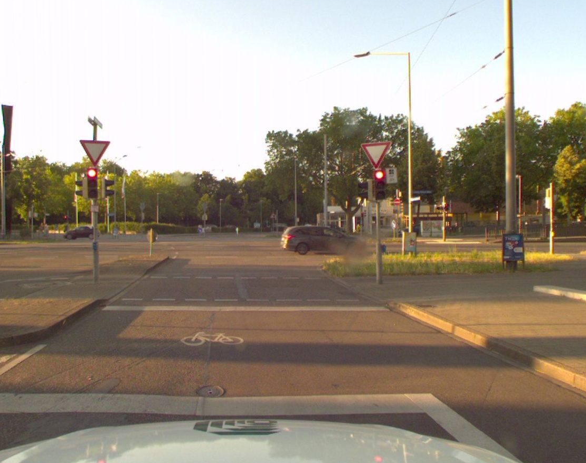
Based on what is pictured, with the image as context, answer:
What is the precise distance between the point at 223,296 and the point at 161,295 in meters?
1.43

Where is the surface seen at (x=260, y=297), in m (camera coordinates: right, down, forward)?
(-0.81, 1.49, 11.70)

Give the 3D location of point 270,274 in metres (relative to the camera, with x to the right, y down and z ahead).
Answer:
(-0.86, 1.41, 16.90)

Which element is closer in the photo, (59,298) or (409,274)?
(59,298)

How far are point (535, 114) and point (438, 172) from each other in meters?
21.5

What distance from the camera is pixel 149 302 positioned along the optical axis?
35.0 ft

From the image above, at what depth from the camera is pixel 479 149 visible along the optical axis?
6843 cm

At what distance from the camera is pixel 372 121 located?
69311mm

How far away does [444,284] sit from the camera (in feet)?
45.6

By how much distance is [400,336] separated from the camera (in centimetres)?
760

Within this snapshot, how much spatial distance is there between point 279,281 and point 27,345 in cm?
934

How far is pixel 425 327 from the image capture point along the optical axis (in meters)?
8.36

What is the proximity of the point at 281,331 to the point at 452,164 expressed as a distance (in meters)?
68.7

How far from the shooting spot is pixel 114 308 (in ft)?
31.7

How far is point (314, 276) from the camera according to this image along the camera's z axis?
663 inches

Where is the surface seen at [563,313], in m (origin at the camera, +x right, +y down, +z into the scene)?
(4.31, 1.31, 8.99)

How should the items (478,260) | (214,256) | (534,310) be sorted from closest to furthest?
(534,310) → (478,260) → (214,256)

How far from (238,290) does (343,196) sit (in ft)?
170

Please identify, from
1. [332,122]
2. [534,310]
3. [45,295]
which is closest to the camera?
[534,310]

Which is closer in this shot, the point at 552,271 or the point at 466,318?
the point at 466,318

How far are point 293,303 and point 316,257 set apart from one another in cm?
1446

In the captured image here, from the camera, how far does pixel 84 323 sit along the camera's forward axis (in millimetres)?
8108

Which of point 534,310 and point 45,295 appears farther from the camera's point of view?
point 45,295
